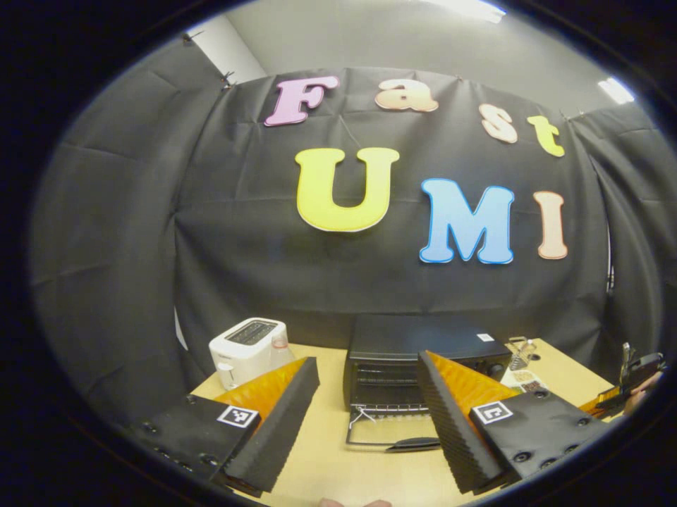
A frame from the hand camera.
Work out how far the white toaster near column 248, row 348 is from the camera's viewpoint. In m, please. 0.447
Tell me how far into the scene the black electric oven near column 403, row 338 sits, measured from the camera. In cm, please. 46.2
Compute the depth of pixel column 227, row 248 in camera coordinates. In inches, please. 30.1
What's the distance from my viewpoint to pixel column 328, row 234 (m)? 0.736
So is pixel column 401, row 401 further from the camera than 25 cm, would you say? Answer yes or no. Yes
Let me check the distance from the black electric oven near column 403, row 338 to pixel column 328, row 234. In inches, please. 17.2
